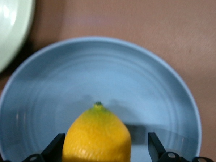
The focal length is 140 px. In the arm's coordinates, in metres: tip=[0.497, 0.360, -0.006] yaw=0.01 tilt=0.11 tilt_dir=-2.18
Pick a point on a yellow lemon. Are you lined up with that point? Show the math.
Yellow lemon: pixel (98, 141)
Spot straight below the gripper: (107, 134)
Gap right in the image ~ 0.000 m
Gap up in the image ~ 0.027 m, ignoring height (the point only appears below the landing spot because of the viewpoint)
Image right, in the arm's axes = (cos(yaw), sin(yaw)) = (cos(0.01), sin(0.01)) = (1.000, 0.010)
Image up, in the arm's axes = (-sin(yaw), cos(yaw)) = (-0.010, 1.000)
Move = gap right * image right + gap up * image up = 0.000 * (1.000, 0.010) + 0.027 * (-0.010, 1.000) = (0.000, 0.027) m
New position = tip + move = (0.497, 0.360) + (0.000, 0.027) = (0.497, 0.387) m
Length of the move = sqrt(0.000**2 + 0.027**2) = 0.027 m
Lined up (within 0.02 m)? 0.027 >= 0.02, so no
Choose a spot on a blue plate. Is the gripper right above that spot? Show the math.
Blue plate: pixel (144, 79)
Spot straight below the gripper: (107, 134)
Gap right in the image ~ 0.040 m
Gap up in the image ~ 0.068 m
Image right, in the arm's axes = (cos(yaw), sin(yaw)) = (cos(0.01), sin(0.01)) = (1.000, 0.010)
Image up, in the arm's axes = (-sin(yaw), cos(yaw)) = (-0.010, 1.000)
Move = gap right * image right + gap up * image up = 0.040 * (1.000, 0.010) + 0.068 * (-0.010, 1.000) = (0.039, 0.068) m
New position = tip + move = (0.497, 0.360) + (0.039, 0.068) = (0.536, 0.428) m
Length of the move = sqrt(0.039**2 + 0.068**2) = 0.078 m
Lined up (within 0.02 m)? 0.078 >= 0.02, so no
